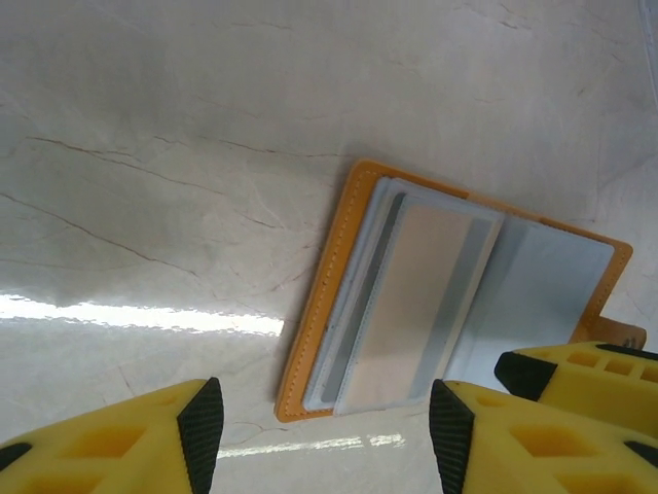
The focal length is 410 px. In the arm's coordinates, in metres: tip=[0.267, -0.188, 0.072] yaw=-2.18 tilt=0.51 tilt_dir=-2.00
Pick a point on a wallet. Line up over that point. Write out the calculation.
Wallet: pixel (439, 278)
Spot straight below the gripper: (246, 300)
Error right in the picture ≈ 0.076 m
Error up in the picture ≈ -0.004 m
Picture right, in the arm's axes = (cos(yaw), sin(yaw)) = (cos(-2.18), sin(-2.18)) = (-0.572, -0.820)
Picture up, in the arm's axes = (-sin(yaw), cos(yaw)) = (0.820, -0.572)
Move = error right × picture right + error up × picture up = 0.076 × (-0.572, -0.820) + (-0.004) × (0.820, -0.572) = (-0.047, -0.060) m
New position = tip + move = (0.267, -0.188) + (-0.047, -0.060) = (0.220, -0.248) m
Length of the move = √((-0.047)² + (-0.060)²) = 0.076 m
Lined up before the move (within 0.02 m)? 0.076 ≥ 0.02, so no
